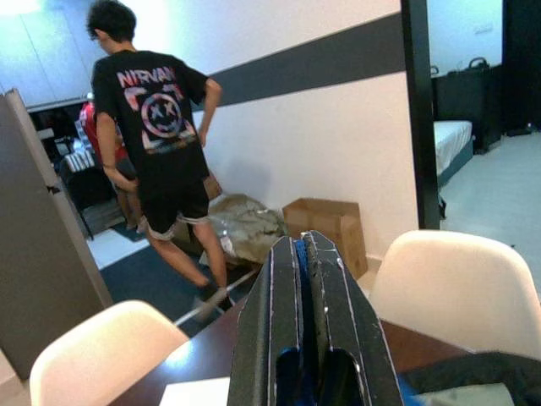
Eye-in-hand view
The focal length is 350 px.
Q: Estimate how far point (91,373) lies from point (95,389) in the physical scene.
A: 3.2 centimeters
Q: Estimate how far point (146,387) lies from point (454,369) in the physical scene.
A: 51.1 centimeters
Q: Estimate how far point (160,339) lies from point (296,243) in the physical scene.
A: 78.9 centimeters
Q: Under 5 centimeters from the camera, point (307,238)? Answer yes or no.
A: no
Q: What distance separates point (95,389) from the camera?
A: 68.6 centimeters
Q: What margin of depth does point (454,369) have over point (296,243)?
A: 38.5 centimeters
Q: How far is point (146,387) from me, looking through this camera?
A: 61.5 centimeters
Q: Guess how far point (160,339) is from the lens.
A: 78.1 centimeters
